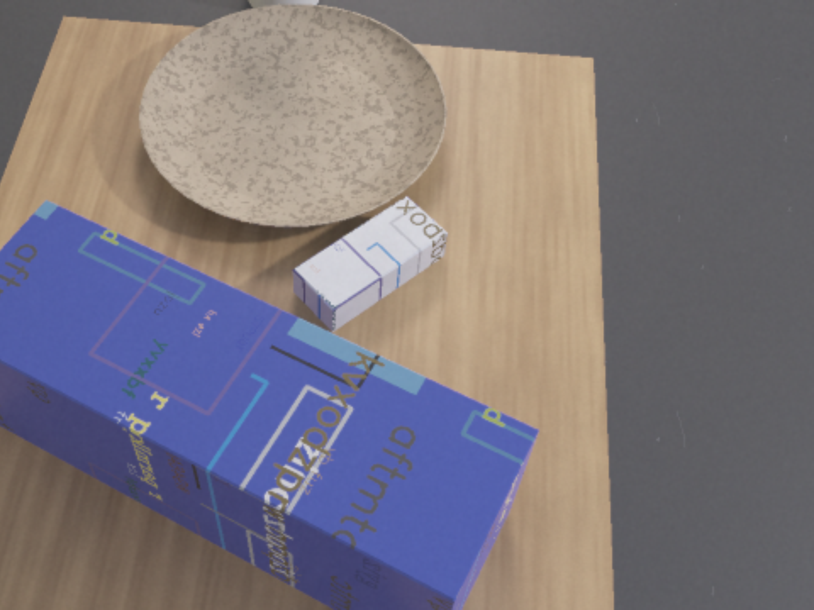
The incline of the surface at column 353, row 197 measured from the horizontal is 21°.
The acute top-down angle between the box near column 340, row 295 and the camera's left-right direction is 41°.
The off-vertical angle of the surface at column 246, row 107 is 90°.
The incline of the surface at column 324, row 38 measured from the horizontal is 24°.
